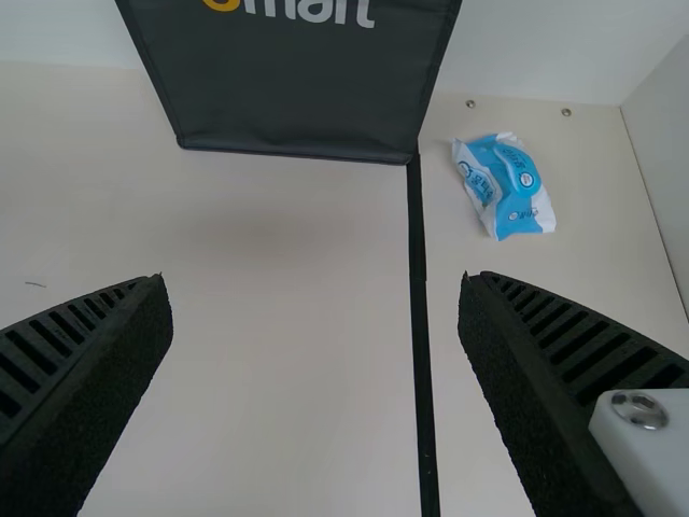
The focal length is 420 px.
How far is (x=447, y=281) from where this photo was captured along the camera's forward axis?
473 mm

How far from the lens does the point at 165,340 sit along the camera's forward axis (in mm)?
111

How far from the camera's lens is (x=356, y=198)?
0.509m

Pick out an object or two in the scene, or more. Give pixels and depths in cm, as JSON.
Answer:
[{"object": "blue-and-white packet", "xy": [504, 185], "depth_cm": 46.5}, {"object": "black strip", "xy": [419, 312], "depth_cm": 45.5}]

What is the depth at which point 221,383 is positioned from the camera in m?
0.408

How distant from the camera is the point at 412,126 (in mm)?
482

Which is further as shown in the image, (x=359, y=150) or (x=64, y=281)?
(x=359, y=150)

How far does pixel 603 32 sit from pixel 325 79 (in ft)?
1.175

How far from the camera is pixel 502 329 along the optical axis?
0.292 feet

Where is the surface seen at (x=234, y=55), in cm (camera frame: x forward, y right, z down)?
(40.3, -10.7, -19.4)

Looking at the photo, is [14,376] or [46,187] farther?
[46,187]

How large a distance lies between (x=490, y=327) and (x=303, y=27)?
36.2 centimetres

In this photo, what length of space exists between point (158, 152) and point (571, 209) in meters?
0.518

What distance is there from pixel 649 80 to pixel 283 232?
0.522m

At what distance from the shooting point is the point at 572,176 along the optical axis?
55.0cm

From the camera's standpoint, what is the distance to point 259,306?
44.4 centimetres

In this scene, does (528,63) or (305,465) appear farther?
(528,63)

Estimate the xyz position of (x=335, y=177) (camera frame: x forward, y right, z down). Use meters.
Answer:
(0.520, -0.012, -0.099)
